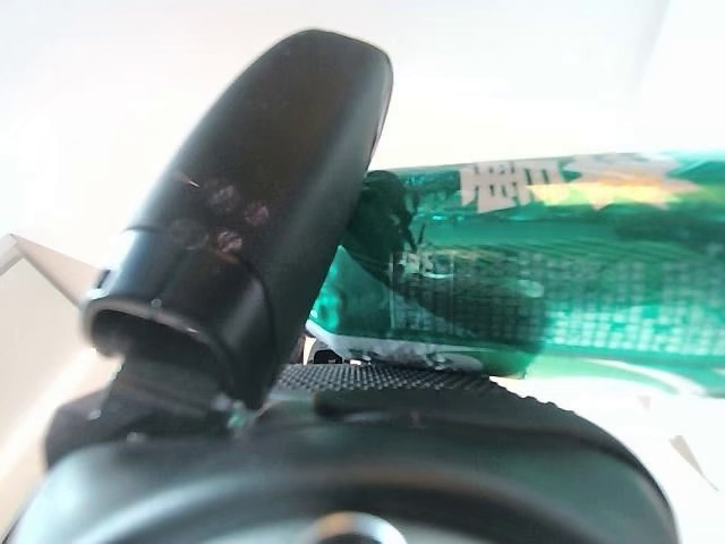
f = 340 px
(1) From where this photo was taken, how far away is the surface at <187, 430>, in cm? Roughly is fine.
Solution: 5 cm
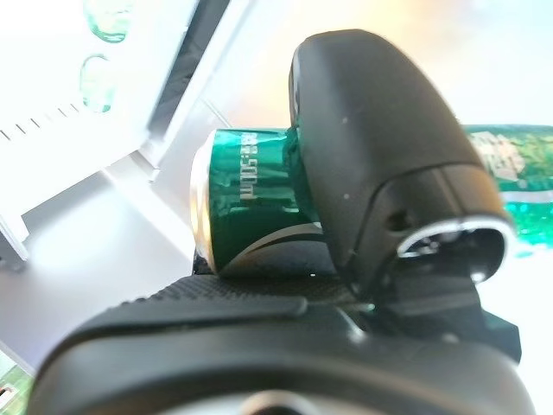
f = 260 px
(2) From where this photo was taken, how far away is the can at pixel <251, 199>, in cm? Roughly is fine.
Solution: 9 cm
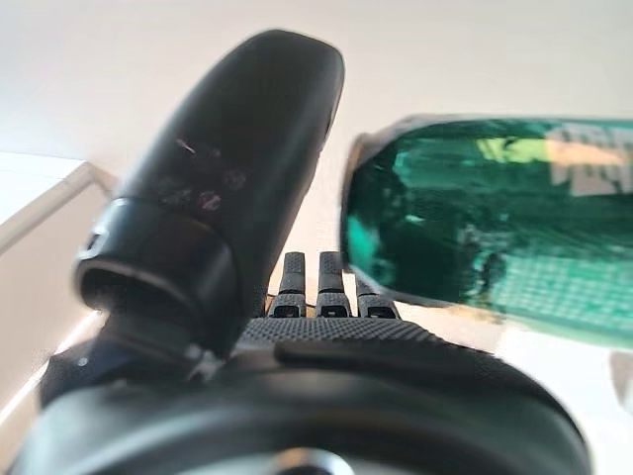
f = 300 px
(3) From where this photo was taken, how far away is the surface at <446, 112>, in cm? Roughly is fine.
Solution: 28 cm
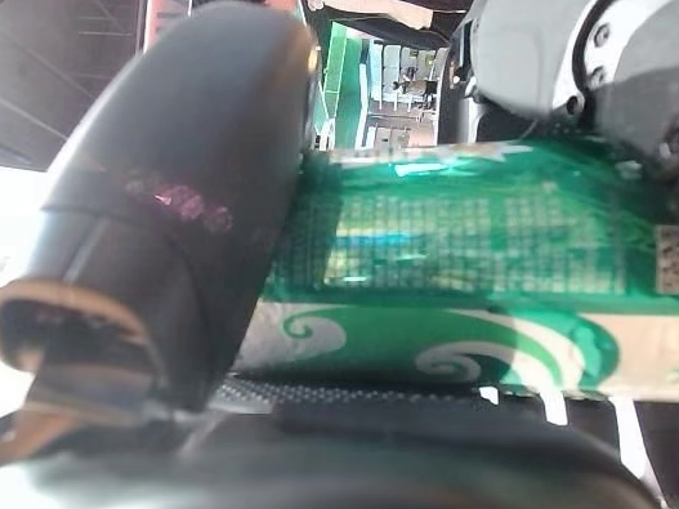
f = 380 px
(4) From where this photo was taken, how far away is the surface at <403, 282>, in cm? Roughly is fine.
Solution: 8 cm
